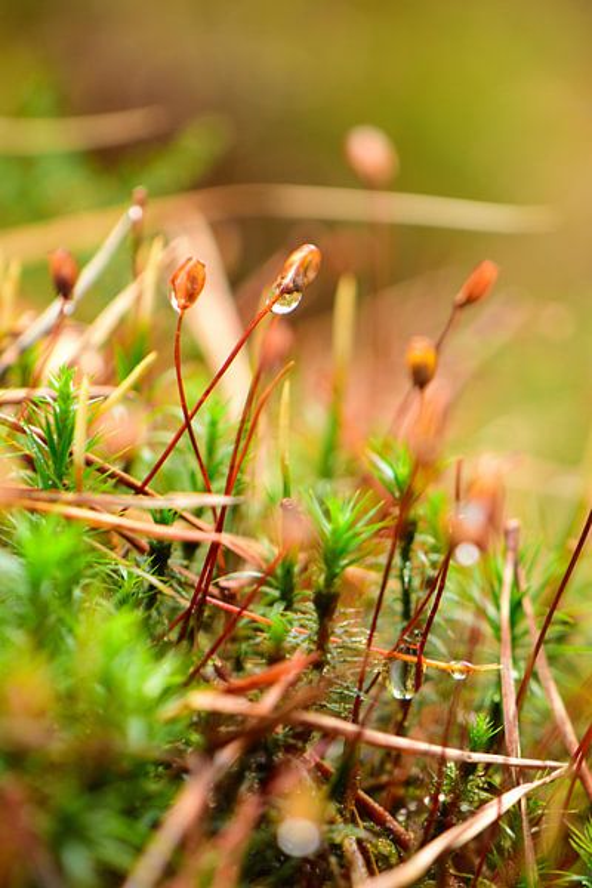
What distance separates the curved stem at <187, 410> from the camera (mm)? 96 mm
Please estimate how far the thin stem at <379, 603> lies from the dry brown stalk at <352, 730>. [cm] 1.0 cm
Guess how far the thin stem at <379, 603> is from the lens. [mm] 92 mm
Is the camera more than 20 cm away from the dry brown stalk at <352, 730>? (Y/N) N
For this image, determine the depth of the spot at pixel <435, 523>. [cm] 10.8 cm
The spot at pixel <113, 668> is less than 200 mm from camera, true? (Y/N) Y
